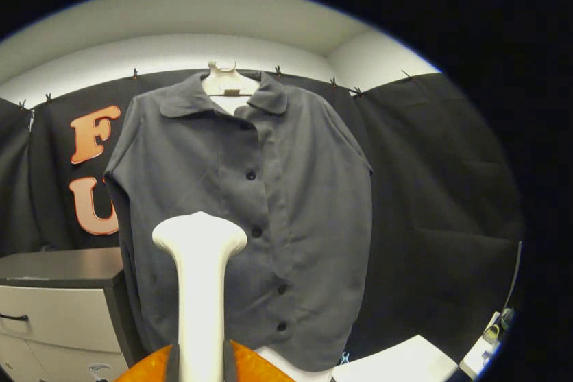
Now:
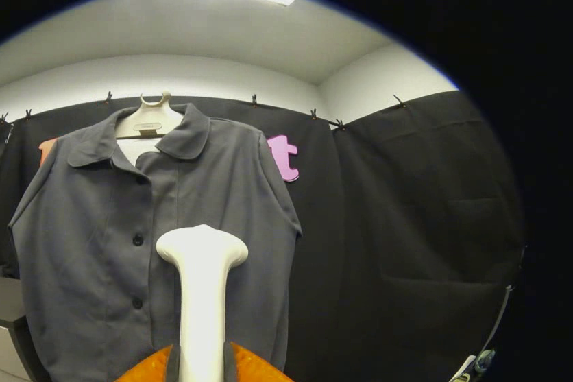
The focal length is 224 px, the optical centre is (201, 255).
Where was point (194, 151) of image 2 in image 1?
[281, 108]
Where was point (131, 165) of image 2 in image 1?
[232, 115]
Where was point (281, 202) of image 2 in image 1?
[355, 148]
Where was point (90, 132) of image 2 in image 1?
[173, 90]
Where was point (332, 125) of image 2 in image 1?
[351, 92]
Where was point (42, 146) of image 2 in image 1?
[74, 124]
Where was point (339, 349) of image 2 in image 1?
[383, 302]
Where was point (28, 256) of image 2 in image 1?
[136, 198]
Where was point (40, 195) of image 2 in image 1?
[136, 143]
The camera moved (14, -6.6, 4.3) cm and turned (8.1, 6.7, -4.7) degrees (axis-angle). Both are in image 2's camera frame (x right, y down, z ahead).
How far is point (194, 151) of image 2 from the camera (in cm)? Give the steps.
Match in image 1: (281, 108)
Lens distortion: too large to triangulate
Estimated depth ≈ 32.2 cm
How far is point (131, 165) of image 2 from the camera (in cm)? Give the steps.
Match in image 1: (232, 115)
Lens distortion: too large to triangulate
Estimated depth ≈ 30.6 cm
